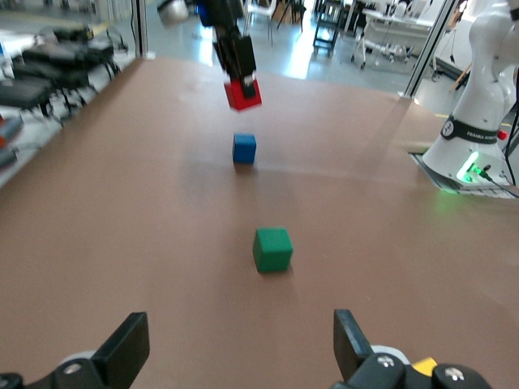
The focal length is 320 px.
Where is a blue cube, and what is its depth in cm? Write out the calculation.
Pixel: (244, 147)
Endpoints: (244, 133), (244, 164)
Size in pixels = 164 − 133 = 31 px
Real size ≈ 7.1 cm
Depth = focal length × real size ÷ size in pixels = 320 × 7.1 ÷ 31 = 73.3 cm
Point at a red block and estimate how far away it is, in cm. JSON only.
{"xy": [245, 103], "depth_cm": 58.3}
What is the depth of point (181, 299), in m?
0.43
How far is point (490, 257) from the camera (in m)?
0.61
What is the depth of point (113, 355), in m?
0.12
